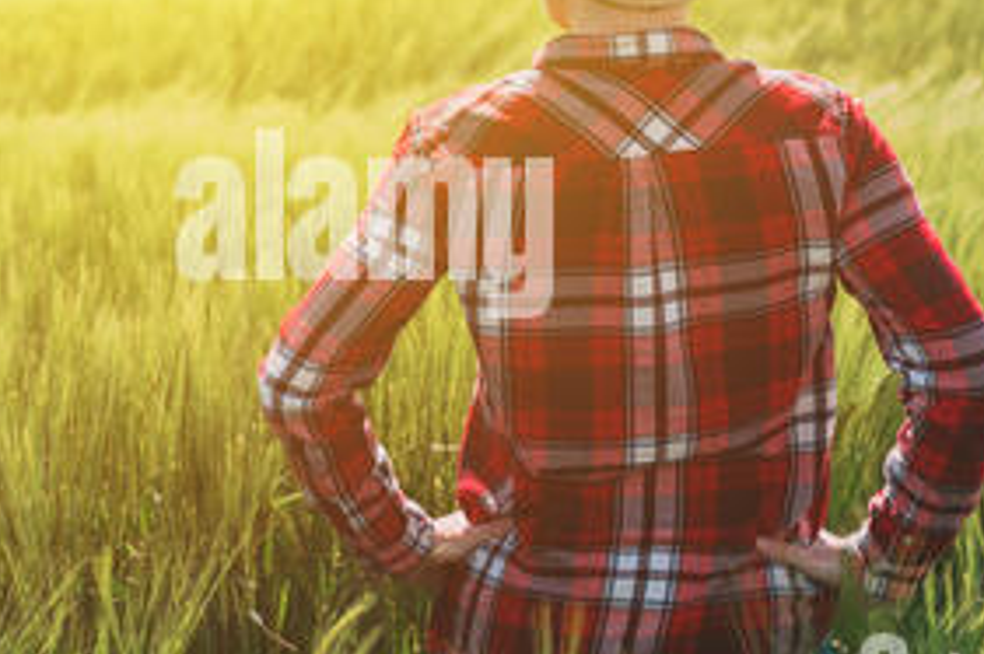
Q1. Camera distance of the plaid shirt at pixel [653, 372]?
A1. About 2.05 meters

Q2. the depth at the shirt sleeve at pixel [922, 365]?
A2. About 2.13 meters

